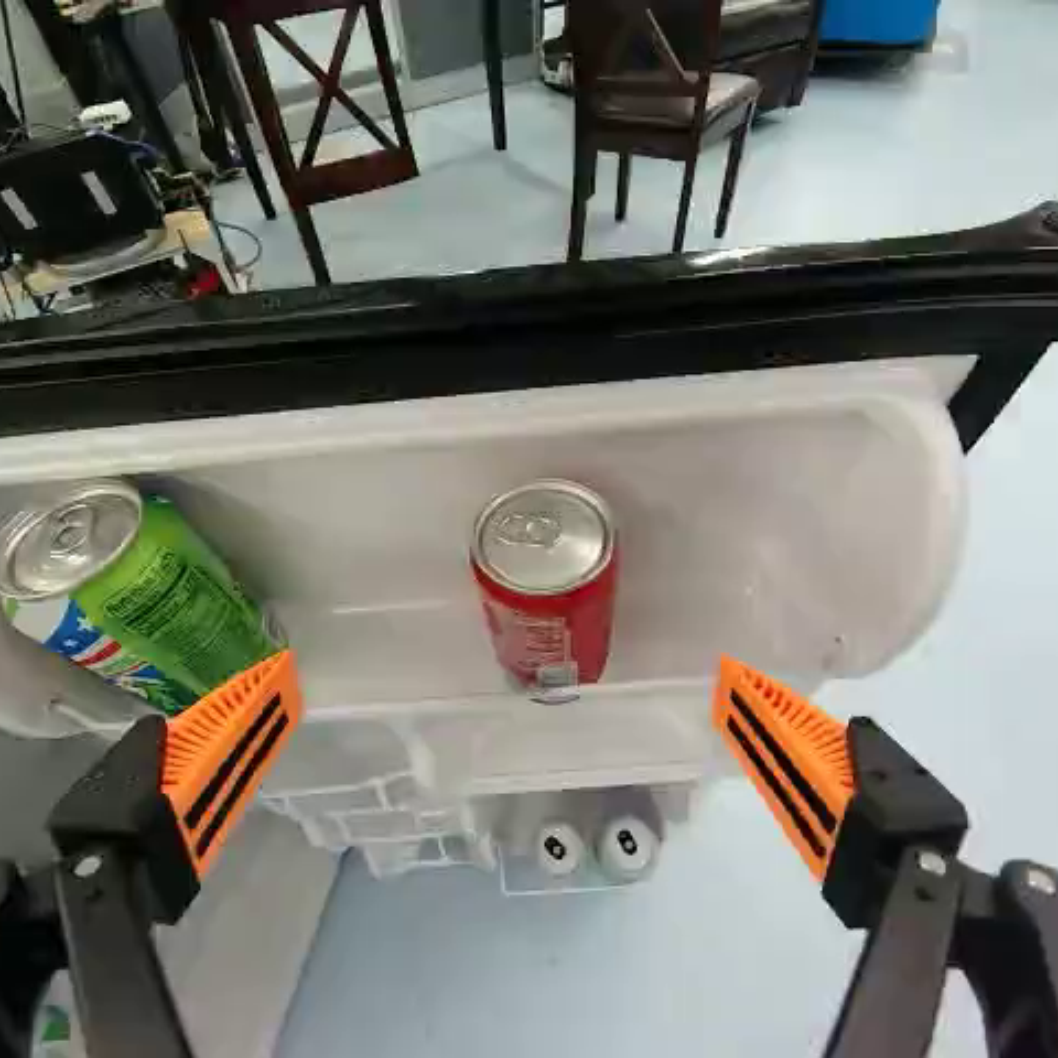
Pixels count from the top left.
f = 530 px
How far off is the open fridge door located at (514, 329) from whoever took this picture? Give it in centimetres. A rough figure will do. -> Estimated at 16 centimetres.
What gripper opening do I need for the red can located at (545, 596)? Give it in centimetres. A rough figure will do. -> Somewhere near 5 centimetres.
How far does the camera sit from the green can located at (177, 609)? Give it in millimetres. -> It's roughly 199 millimetres from the lens.
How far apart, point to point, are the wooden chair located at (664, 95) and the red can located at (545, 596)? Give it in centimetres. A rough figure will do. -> The distance is about 172 centimetres.
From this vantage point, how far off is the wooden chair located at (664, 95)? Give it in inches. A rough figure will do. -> Depth: 53 inches.
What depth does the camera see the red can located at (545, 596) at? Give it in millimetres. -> Its depth is about 182 millimetres.
